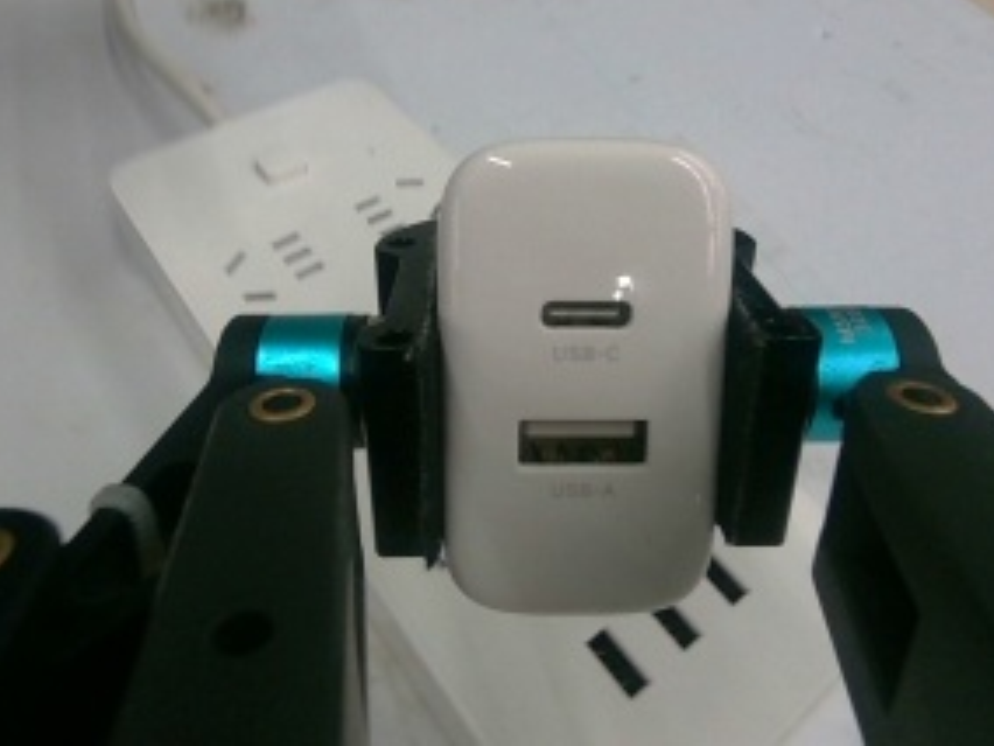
[request] please estimate depth for the white charger
Measure in cm. Reply in plain English.
[reply] About 9.4 cm.
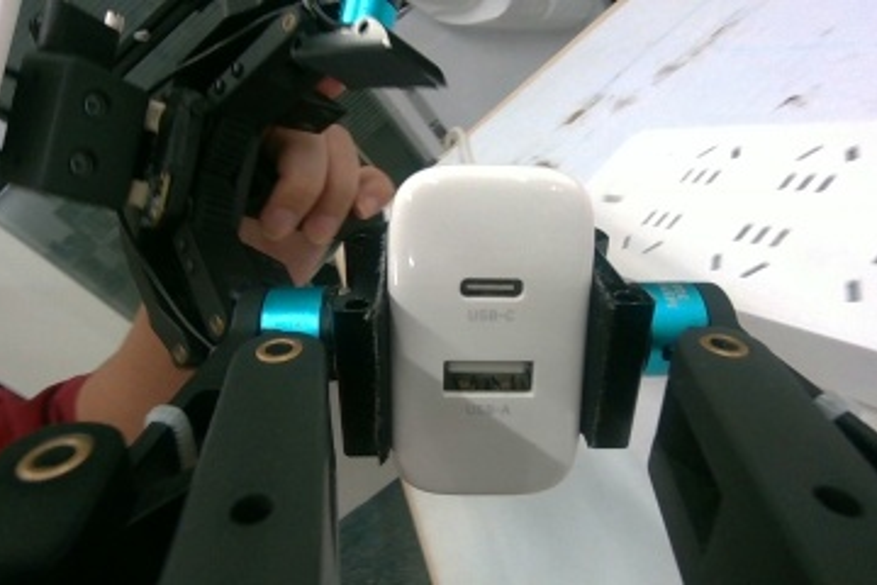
[request] please estimate depth for the white charger
Measure in cm. Reply in plain English.
[reply] About 9.0 cm.
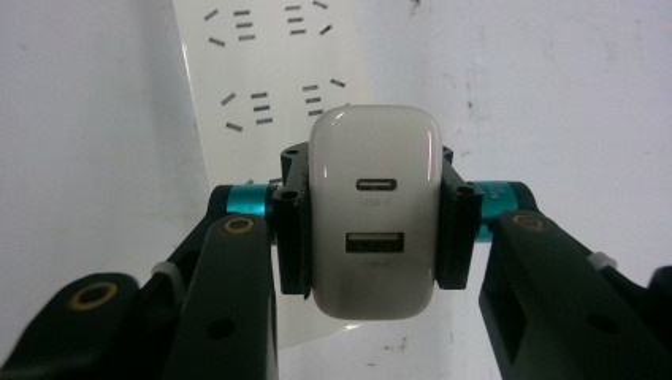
[request] please estimate depth for the white charger
Measure in cm. Reply in plain English.
[reply] About 9.1 cm.
